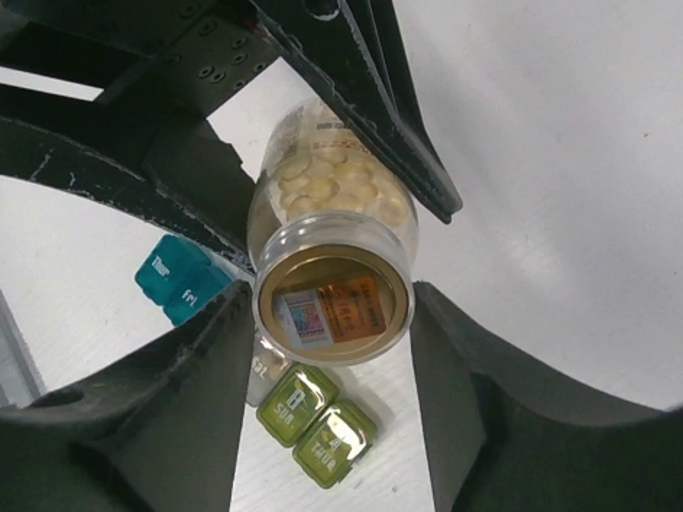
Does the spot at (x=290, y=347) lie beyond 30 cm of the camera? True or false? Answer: False
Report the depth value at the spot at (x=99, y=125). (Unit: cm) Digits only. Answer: 15.0
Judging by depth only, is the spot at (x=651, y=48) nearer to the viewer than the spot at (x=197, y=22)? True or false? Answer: False
